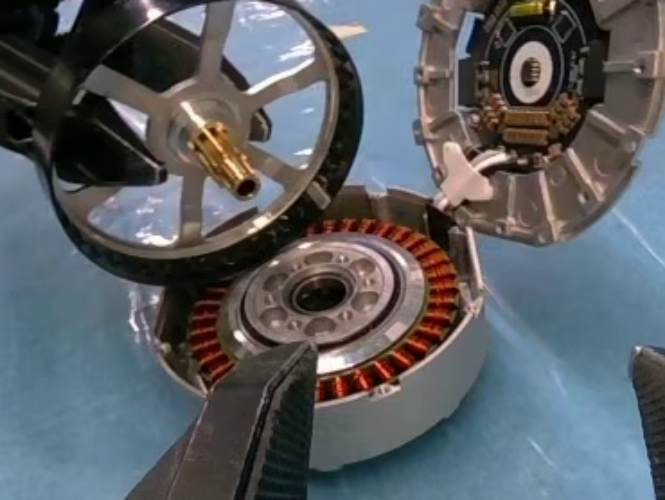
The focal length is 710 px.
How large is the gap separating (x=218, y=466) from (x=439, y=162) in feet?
0.54

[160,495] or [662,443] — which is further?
[662,443]

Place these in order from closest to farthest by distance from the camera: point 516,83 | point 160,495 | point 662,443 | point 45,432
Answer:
1. point 160,495
2. point 662,443
3. point 516,83
4. point 45,432

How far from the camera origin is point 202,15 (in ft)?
0.58

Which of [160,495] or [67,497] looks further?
[67,497]

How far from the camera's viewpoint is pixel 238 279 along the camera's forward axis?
0.22 meters

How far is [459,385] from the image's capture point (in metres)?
0.18

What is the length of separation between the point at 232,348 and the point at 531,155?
9.8 cm

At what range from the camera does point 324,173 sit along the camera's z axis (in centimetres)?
19.3

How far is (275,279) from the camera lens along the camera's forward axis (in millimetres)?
216

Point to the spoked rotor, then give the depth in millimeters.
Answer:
(198, 130), 173 millimeters

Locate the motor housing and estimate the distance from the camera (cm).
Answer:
(333, 315), 19.8 cm

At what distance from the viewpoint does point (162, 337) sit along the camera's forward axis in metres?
0.20

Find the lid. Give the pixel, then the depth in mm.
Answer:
(543, 60), 188 mm

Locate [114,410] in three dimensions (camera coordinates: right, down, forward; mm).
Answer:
(-68, 51, 228)

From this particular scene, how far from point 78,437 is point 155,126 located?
0.344ft

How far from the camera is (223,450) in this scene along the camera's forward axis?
0.241ft

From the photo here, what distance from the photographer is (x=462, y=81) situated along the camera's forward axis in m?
0.21

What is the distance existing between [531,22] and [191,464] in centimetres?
15.8

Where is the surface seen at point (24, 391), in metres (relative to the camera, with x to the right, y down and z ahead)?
(-0.102, 0.047, 0.242)
